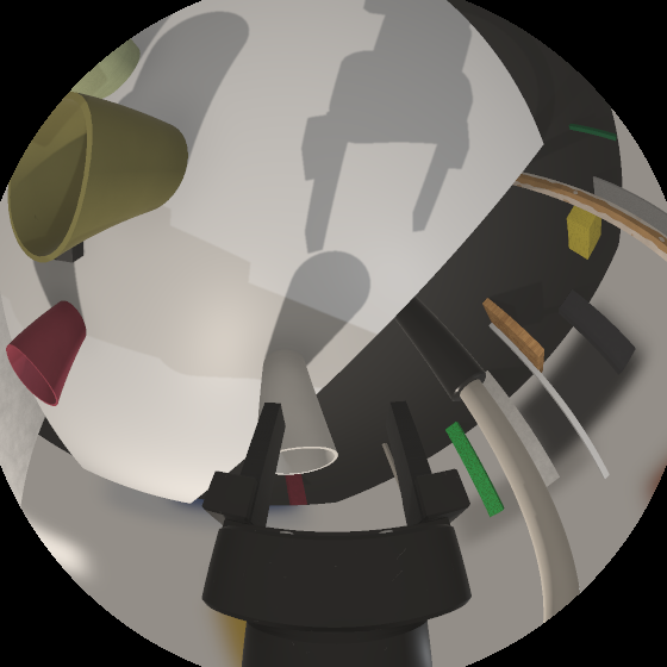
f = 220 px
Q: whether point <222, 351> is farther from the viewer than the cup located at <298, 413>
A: Yes.
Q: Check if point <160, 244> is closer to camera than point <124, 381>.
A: Yes.
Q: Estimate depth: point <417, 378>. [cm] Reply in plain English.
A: It's roughly 154.7 cm from the lens.
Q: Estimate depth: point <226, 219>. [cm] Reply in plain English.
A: Depth: 14.1 cm.
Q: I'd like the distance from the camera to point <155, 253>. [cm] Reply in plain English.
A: It's 13.6 cm away.
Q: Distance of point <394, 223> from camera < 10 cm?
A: No.
